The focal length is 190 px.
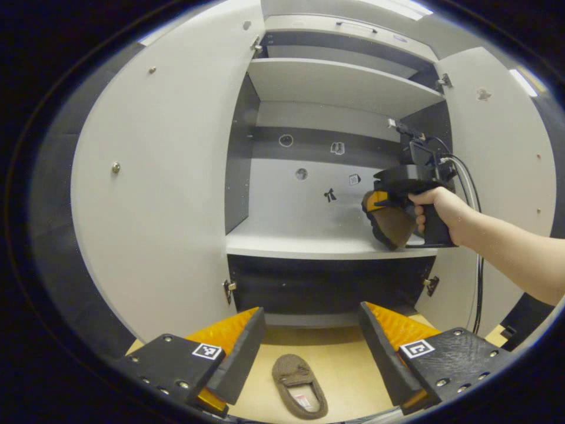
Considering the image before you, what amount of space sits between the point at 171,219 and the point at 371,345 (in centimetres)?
20.6

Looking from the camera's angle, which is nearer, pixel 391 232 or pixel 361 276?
pixel 391 232

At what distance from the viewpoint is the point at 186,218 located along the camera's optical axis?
0.628 feet

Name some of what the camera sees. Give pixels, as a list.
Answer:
- cable (480, 275)
- wooden floor (341, 365)

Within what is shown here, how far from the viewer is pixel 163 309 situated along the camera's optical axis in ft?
0.433

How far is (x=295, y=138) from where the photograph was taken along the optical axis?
0.504 meters

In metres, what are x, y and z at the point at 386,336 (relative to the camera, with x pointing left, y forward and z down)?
(-0.059, 0.076, 0.086)

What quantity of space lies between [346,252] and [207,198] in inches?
9.43

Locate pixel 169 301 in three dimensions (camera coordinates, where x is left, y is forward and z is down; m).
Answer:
(0.119, 0.145, 0.100)

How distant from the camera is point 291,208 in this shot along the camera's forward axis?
1.773 feet

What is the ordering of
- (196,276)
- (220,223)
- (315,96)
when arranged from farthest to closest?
1. (315,96)
2. (220,223)
3. (196,276)

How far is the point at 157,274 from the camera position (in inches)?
5.30

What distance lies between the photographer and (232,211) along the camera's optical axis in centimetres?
40.2

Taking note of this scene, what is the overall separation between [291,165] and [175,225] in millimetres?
408

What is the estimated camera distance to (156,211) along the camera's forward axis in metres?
0.138

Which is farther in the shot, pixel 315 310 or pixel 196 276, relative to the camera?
pixel 315 310

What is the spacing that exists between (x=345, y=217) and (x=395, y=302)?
320 mm

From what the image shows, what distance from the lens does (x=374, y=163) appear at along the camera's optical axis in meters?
0.505
